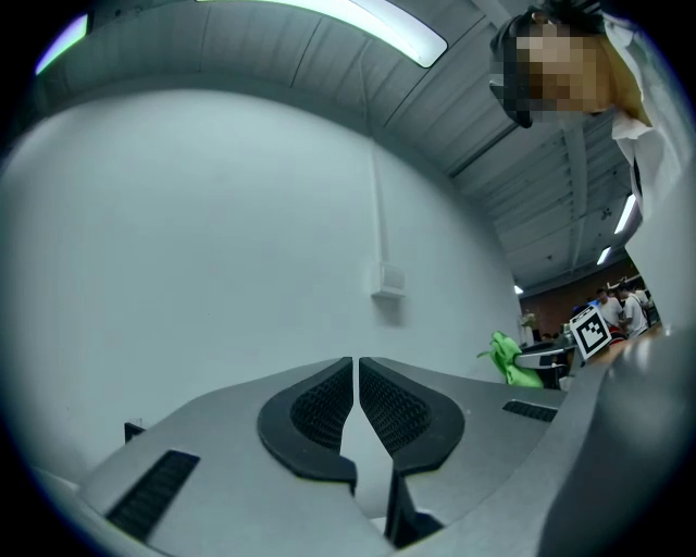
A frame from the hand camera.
Question: How far from the camera would you say the wall box at 387,283 is?
[1] 84.2 cm [2] 39.1 cm
Answer: 2

Question: The spot at 249,226 — depth?
[1] 31.5 cm [2] 14.7 cm
Answer: 1

Question: From the spot at 396,168, how far is the wall box at 387,283?
[1] 70.1 cm [2] 111.9 cm
Answer: 1

Question: Along the viewing direction, how far away is the spot at 230,223?
[1] 29.5 cm [2] 13.5 cm
Answer: 1

Question: Please determine whether the spot at 471,210 is closer to the camera than the spot at 375,207.
[1] Yes [2] No
Answer: 2

Question: How much more distant than the spot at 349,381 is the spot at 368,299?
[1] 30.6 cm [2] 48.7 cm [3] 77.7 cm [4] 19.2 cm
Answer: 1

